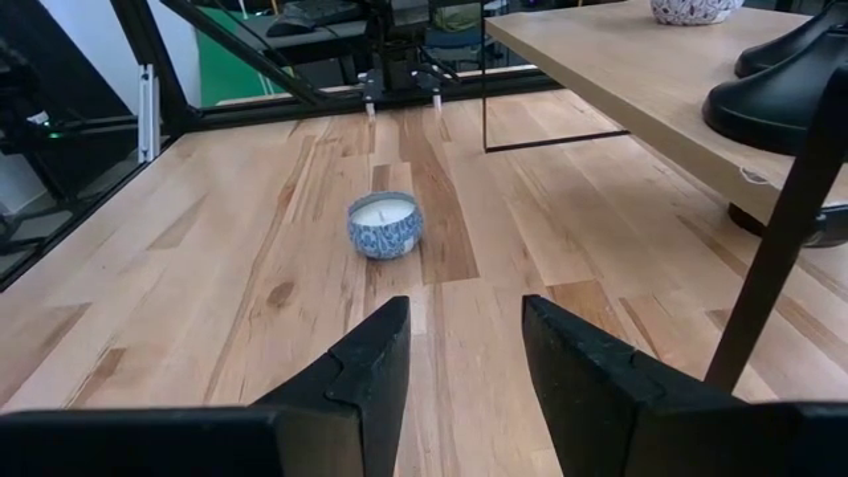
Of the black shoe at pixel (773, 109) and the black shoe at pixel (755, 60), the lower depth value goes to the black shoe at pixel (773, 109).
